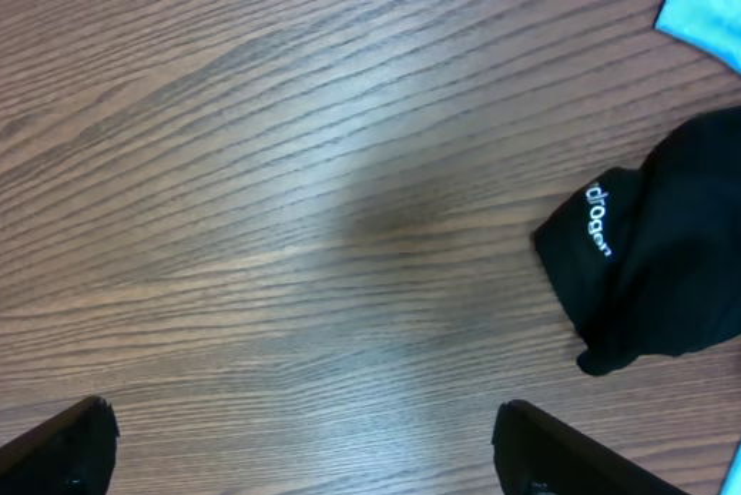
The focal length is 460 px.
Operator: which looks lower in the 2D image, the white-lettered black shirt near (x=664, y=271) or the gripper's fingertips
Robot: the gripper's fingertips
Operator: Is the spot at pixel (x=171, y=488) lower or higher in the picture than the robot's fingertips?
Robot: lower
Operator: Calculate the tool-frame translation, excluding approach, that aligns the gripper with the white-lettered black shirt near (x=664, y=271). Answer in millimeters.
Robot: right by 175 mm, then down by 29 mm
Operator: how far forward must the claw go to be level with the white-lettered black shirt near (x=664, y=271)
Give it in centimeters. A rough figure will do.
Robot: 13 cm
